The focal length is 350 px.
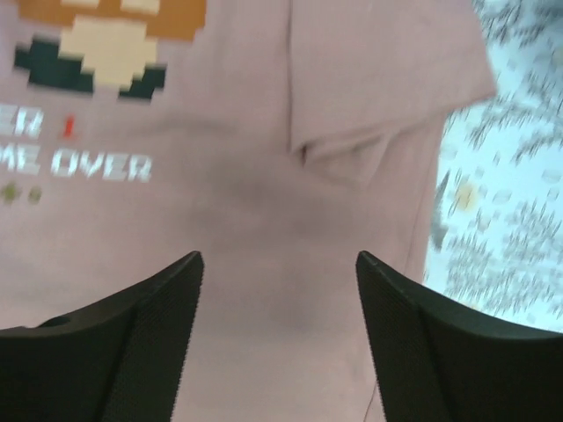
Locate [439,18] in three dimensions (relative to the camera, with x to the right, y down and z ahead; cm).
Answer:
(9.0, -11.2, 19.4)

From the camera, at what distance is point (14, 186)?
209 mm

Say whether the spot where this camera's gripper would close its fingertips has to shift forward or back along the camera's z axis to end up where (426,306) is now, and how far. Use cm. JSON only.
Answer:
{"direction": "back", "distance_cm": 6.3}

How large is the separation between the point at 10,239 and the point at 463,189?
284 millimetres

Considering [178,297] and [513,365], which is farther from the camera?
[178,297]

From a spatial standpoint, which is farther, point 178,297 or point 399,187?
point 399,187

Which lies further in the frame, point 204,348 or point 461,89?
point 204,348

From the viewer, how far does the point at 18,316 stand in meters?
0.224

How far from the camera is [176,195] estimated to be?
21.1 cm

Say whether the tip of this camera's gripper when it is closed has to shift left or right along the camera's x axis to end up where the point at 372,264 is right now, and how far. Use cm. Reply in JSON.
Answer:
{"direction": "right", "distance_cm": 3.4}

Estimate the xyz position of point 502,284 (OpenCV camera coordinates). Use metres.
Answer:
(0.143, 0.045, 0.222)

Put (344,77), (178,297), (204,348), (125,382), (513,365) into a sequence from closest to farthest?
1. (513,365)
2. (125,382)
3. (178,297)
4. (344,77)
5. (204,348)

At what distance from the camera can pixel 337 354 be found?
229 mm

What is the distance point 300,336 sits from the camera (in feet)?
0.745

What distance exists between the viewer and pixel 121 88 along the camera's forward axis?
7.88 inches

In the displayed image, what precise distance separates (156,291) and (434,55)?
0.642ft

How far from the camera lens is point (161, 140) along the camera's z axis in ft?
0.673

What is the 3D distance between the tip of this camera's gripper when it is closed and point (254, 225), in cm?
6.8

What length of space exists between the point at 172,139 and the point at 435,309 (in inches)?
6.80

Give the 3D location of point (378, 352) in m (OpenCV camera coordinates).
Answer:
(0.032, 0.046, 0.114)

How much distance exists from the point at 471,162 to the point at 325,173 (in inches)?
3.53

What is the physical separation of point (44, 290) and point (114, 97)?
0.433 ft

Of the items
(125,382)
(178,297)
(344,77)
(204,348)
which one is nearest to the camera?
(125,382)

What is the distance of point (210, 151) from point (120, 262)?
91 mm

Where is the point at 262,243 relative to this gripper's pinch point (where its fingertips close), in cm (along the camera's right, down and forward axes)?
(-1.1, -0.1, 6.7)

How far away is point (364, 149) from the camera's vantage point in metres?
0.207

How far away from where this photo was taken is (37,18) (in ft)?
0.635
